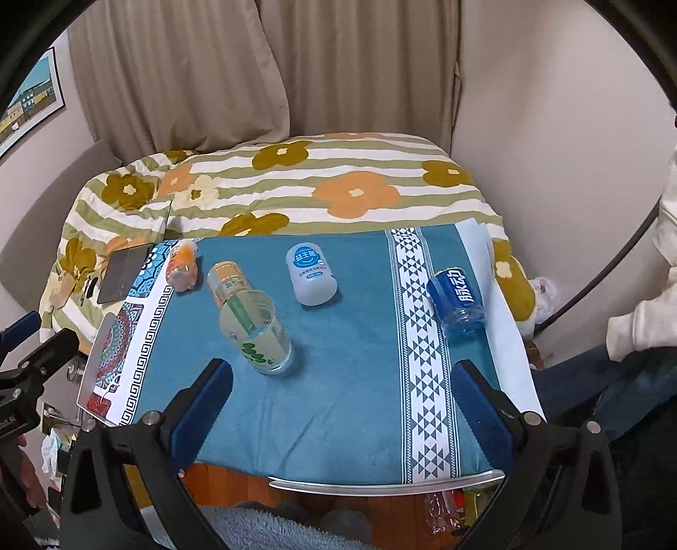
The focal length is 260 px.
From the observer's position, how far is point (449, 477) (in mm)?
224

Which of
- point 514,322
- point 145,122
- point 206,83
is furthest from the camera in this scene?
point 145,122

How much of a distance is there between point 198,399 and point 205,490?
3.795ft

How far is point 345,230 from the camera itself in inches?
29.52

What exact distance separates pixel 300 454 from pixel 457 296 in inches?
10.84

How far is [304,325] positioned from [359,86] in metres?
1.33

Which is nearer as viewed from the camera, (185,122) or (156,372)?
(156,372)

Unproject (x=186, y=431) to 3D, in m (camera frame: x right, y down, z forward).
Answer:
(-0.050, 0.047, 0.065)

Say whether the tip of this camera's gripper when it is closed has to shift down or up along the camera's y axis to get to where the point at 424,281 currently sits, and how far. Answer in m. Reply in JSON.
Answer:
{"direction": "up", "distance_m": 0.048}

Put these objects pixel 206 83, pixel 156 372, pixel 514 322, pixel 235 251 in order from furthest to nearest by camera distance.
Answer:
pixel 206 83 → pixel 235 251 → pixel 156 372 → pixel 514 322

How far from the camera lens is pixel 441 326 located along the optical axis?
352mm

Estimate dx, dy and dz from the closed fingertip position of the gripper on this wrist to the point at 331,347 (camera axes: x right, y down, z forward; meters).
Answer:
(-0.012, 0.043, 0.215)

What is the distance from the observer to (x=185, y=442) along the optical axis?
6.3 cm

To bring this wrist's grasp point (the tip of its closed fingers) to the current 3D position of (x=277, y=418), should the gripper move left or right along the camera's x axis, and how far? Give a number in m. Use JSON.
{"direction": "left", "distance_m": 0.077}

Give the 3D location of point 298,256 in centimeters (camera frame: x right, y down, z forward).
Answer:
(-5.7, -4.6, 36.3)

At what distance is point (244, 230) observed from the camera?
0.78 m

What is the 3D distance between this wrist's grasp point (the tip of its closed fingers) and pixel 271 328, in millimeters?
143

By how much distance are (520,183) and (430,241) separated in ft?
2.16

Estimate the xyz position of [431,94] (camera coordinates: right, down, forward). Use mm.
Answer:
(512, -1069, 1075)

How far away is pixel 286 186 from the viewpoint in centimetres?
90.3

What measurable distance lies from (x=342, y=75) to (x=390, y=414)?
4.790ft

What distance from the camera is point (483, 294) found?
0.35 m

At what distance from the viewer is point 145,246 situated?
811 millimetres

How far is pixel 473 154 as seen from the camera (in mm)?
1027

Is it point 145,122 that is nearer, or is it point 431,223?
point 431,223

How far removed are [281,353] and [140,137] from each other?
1.69 m
